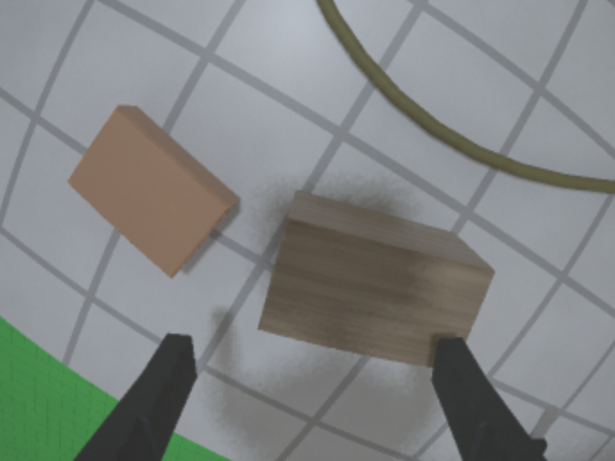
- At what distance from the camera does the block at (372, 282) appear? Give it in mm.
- approx. 120 millimeters
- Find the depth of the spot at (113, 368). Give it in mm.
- approx. 184 millimeters
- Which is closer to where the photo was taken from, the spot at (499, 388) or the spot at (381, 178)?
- the spot at (381, 178)
